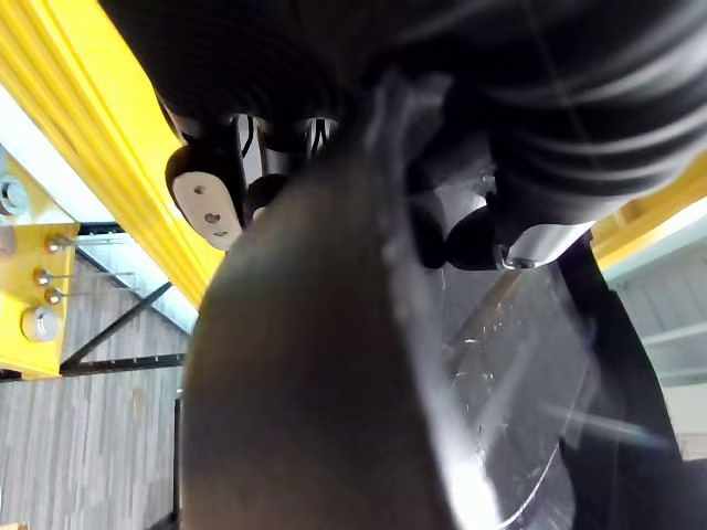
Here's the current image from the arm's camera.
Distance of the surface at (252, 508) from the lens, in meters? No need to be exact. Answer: 0.06 m
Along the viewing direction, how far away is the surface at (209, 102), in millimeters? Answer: 71 mm
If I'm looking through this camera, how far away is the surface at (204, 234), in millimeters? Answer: 114 mm
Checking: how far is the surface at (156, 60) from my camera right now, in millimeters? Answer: 62 mm
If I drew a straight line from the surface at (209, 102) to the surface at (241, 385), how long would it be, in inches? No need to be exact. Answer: 2 in
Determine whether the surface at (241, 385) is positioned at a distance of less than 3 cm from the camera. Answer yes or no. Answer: no
